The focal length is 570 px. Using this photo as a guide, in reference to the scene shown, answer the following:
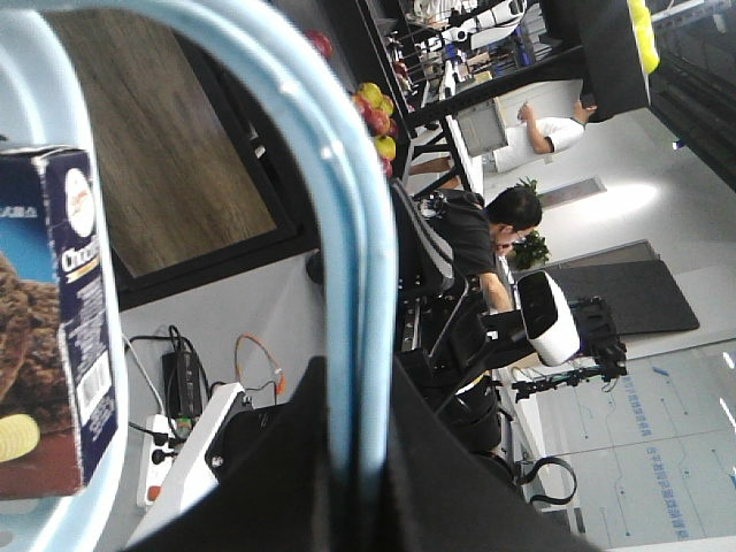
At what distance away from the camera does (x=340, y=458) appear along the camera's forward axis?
84 mm

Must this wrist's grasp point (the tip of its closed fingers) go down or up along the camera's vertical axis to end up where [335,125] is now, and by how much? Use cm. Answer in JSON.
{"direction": "up", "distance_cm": 4.7}

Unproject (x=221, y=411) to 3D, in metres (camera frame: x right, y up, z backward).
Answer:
(-0.144, -0.173, -0.615)

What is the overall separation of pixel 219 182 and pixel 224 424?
2.442 feet

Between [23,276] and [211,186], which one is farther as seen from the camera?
[211,186]

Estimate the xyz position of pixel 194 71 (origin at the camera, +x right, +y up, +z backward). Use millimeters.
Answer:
(-316, 355, -1131)

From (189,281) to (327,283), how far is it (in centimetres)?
136.9

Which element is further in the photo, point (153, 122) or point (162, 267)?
point (162, 267)

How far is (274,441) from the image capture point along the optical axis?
0.271ft

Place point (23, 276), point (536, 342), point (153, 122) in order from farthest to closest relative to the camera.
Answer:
point (153, 122) → point (536, 342) → point (23, 276)

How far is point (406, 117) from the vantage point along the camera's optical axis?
185.1 cm

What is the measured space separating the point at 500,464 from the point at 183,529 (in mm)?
400

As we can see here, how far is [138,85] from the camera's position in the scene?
116.4cm

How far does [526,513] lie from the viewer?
0.217ft

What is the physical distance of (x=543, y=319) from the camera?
367 mm

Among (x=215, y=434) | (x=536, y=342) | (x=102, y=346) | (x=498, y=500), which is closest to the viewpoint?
(x=498, y=500)

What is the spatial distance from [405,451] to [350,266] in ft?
0.089

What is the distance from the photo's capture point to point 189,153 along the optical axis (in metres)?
1.228

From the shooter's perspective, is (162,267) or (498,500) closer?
(498,500)

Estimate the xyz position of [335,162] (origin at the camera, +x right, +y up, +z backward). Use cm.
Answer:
(-0.3, 1.2, -7.9)

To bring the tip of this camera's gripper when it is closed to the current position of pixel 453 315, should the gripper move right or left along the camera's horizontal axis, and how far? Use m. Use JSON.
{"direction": "right", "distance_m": 0.069}

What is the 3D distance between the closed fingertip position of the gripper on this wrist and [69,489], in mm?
129

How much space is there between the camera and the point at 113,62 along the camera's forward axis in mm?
1143

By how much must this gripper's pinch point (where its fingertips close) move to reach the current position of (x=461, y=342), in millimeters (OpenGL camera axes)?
(71, -31, -259)

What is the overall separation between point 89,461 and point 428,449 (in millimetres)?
160

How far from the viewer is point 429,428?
0.086 m

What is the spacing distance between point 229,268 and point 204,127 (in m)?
0.345
